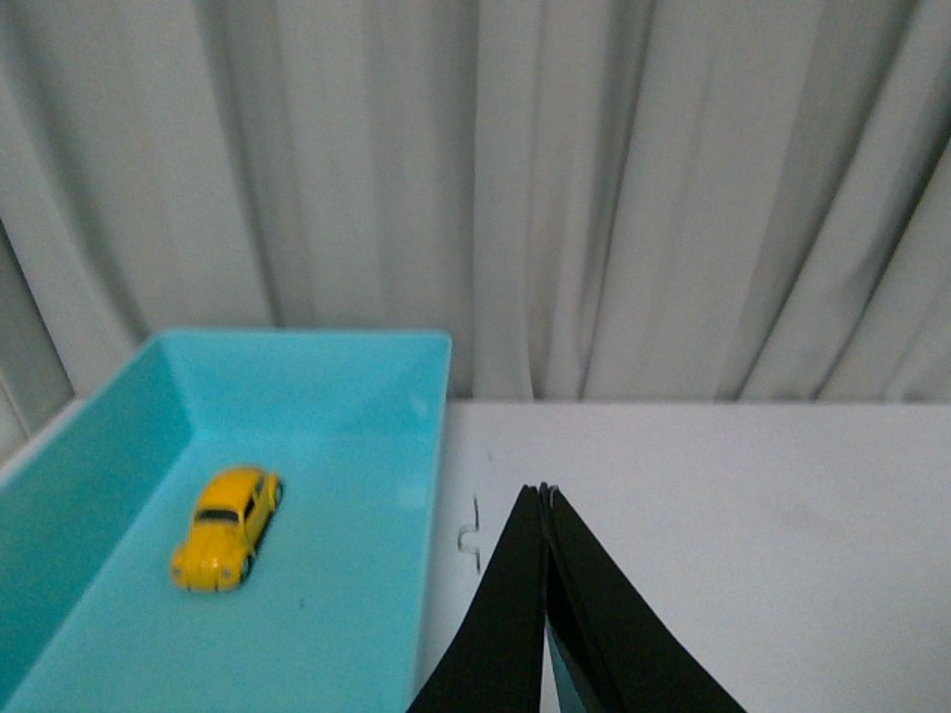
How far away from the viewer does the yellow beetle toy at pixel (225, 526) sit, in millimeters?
393 millimeters
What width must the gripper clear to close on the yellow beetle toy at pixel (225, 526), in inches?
1.9 inches
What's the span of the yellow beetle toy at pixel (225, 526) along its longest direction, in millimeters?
89 millimeters
